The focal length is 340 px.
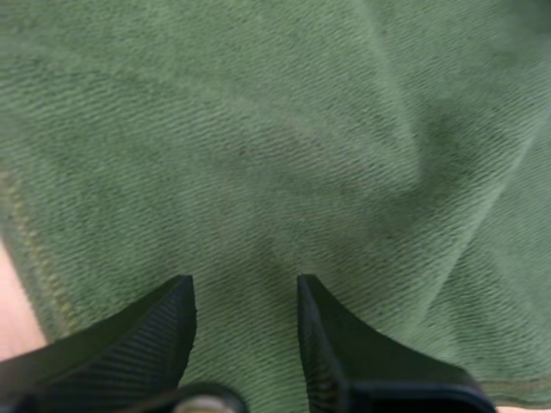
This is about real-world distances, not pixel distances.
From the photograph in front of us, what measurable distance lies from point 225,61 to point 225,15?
23 mm

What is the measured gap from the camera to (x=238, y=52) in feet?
0.509

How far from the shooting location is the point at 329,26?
0.171 meters

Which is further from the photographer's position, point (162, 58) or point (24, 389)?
point (162, 58)

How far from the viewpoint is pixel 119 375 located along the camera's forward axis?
0.234 feet

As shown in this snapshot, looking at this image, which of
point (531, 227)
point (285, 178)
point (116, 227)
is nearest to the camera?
point (116, 227)

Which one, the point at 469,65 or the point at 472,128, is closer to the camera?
the point at 472,128

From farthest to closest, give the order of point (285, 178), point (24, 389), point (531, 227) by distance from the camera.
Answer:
point (531, 227) > point (285, 178) > point (24, 389)

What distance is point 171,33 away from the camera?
0.480ft

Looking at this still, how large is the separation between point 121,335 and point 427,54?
198 mm

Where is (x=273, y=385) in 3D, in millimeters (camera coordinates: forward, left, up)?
(140, 3, -77)

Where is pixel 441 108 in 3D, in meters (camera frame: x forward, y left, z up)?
(0.181, -0.087, 0.052)

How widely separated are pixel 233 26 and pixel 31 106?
91mm

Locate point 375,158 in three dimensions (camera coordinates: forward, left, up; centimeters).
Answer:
(16.4, -4.6, 2.2)

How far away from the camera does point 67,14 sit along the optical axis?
0.439ft

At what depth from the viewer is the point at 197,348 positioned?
0.133 m

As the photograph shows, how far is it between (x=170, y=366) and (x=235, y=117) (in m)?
0.103

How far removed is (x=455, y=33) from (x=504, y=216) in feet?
0.360

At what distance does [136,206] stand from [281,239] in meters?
0.062

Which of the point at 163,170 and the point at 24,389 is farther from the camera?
the point at 163,170

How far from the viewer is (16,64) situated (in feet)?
0.416

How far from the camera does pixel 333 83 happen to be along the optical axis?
0.167 m

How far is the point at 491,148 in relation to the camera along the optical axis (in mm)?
163
